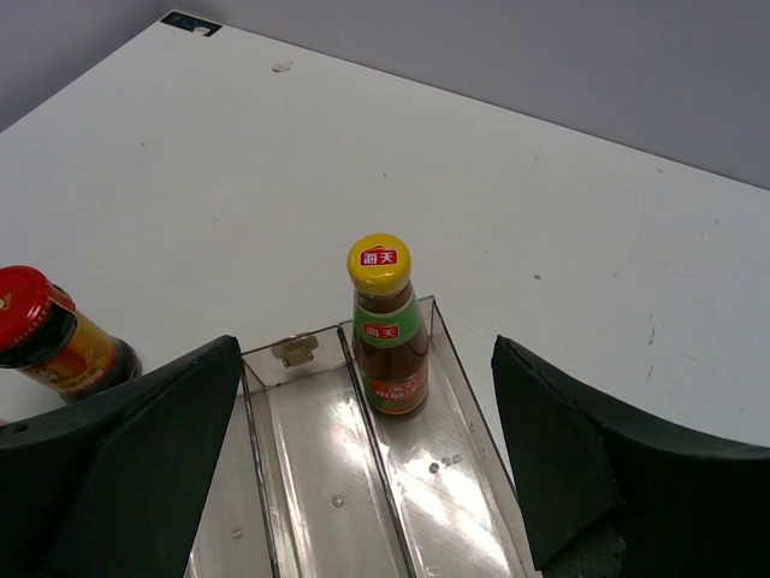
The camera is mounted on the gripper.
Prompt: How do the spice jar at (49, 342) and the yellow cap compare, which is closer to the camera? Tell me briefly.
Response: The closer one is the yellow cap.

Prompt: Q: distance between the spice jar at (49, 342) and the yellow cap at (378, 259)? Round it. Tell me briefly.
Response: It's about 10 in.

